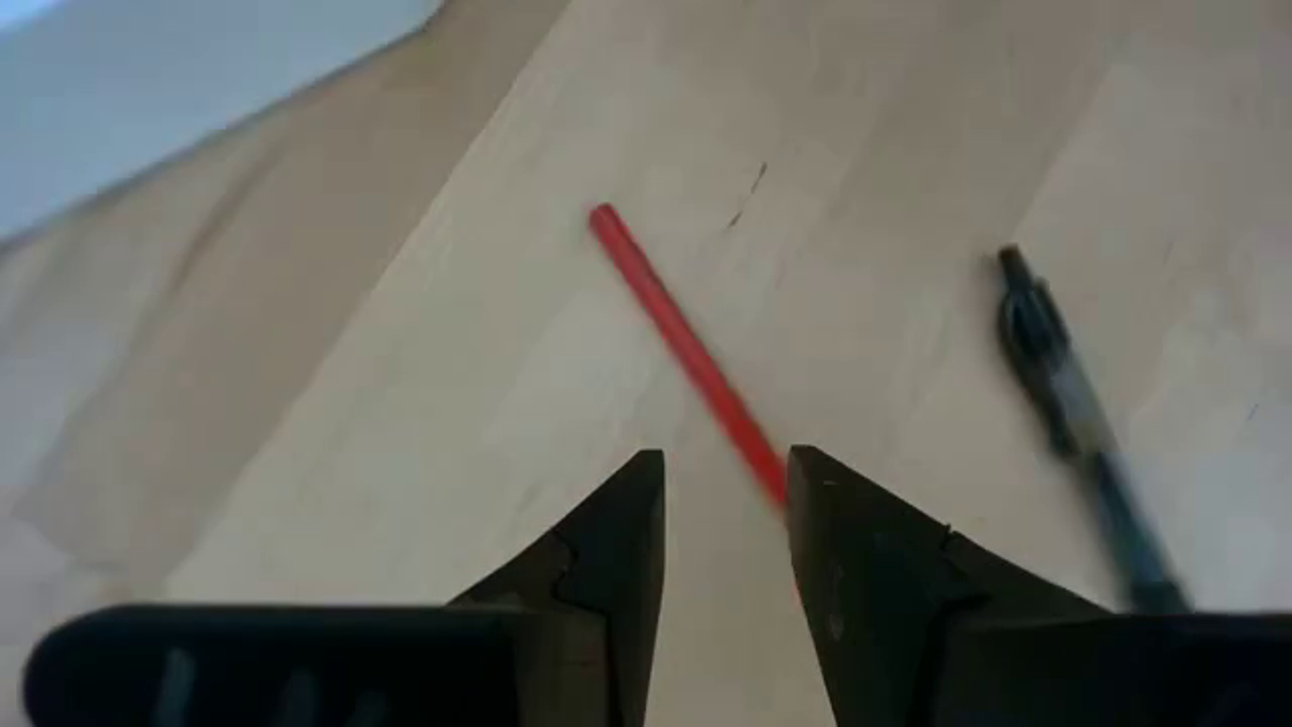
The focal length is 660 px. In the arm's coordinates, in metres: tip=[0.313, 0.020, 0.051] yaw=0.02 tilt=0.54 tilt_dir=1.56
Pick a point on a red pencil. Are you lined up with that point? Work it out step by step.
Red pencil: at (697, 366)
Spot straight below the gripper: (687, 490)
Error right in the picture ~ 0.003 m
Error up in the picture ~ 0.032 m
Picture right, in the arm's axes = (cos(yaw), sin(yaw)) = (cos(0.02), sin(0.02)) = (1.000, 0.020)
Picture up, in the arm's axes = (-sin(yaw), cos(yaw)) = (-0.020, 1.000)
Move = error right * picture right + error up * picture up = 0.003 * (1.000, 0.020) + 0.032 * (-0.020, 1.000) = (0.002, 0.032) m
New position = tip + move = (0.313, 0.020) + (0.002, 0.032) = (0.315, 0.052) m
Distance to move = sqrt(0.002**2 + 0.032**2) = 0.032 m
Lined up (within 0.02 m)? 0.032 >= 0.02, so no
